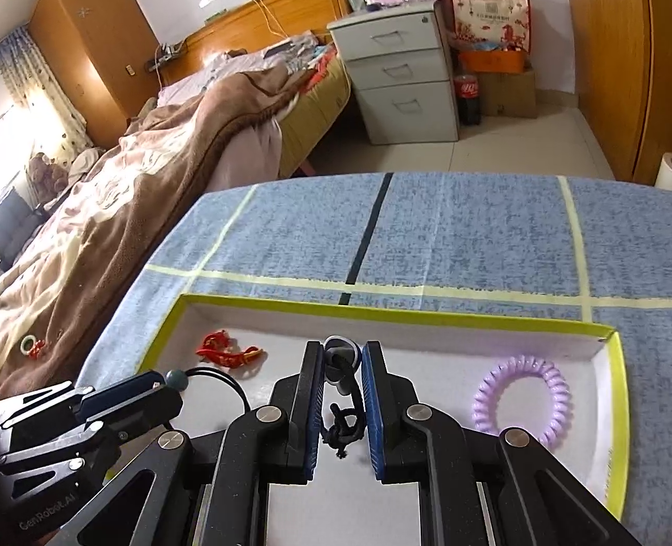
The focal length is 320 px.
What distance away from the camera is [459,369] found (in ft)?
0.50

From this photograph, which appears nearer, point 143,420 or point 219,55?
point 143,420

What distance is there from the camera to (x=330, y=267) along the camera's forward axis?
23.0 cm

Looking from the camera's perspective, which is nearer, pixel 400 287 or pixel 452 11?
pixel 400 287

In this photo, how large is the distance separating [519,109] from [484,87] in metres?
0.19

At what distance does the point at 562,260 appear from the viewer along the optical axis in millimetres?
167

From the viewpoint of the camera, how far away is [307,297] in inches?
8.67

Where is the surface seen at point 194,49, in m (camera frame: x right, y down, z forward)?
(-0.913, -1.425, 1.523)

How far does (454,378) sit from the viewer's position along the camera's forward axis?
0.15 metres

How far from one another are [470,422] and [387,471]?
0.298 ft

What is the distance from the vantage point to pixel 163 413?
0.13m

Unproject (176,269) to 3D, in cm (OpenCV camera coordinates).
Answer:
(-16.4, -0.4, 30.1)

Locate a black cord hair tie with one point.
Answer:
(342, 425)

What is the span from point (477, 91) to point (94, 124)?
2.58 metres

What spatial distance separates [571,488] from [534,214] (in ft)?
0.65

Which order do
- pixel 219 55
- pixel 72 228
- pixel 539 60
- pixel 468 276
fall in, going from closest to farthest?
pixel 468 276 → pixel 72 228 → pixel 539 60 → pixel 219 55

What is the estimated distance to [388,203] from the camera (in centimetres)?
25.1

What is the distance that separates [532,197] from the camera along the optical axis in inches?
8.08
